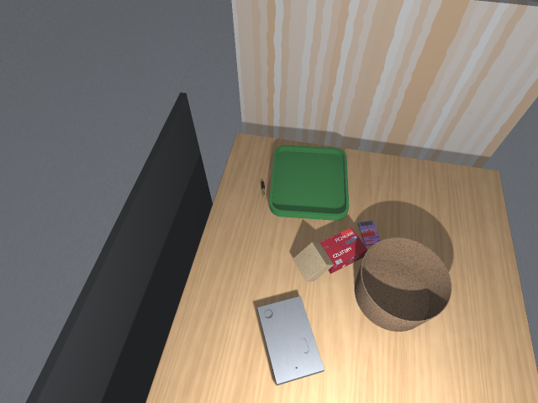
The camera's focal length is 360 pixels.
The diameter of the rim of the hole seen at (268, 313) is 2 centimetres.
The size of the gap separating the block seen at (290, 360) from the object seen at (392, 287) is 13 centimetres.
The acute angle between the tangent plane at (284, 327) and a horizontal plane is 0°.
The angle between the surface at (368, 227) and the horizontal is 0°.
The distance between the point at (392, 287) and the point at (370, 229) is 17 centimetres.
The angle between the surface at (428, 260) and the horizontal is 86°.
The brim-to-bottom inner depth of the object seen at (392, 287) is 11 centimetres.
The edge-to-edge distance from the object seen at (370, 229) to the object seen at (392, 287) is 4 centimetres.
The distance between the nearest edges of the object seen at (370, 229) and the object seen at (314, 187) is 4 centimetres.
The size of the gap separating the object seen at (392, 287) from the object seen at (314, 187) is 15 centimetres.
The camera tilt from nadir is 33°.
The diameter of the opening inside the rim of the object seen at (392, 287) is 20 centimetres.
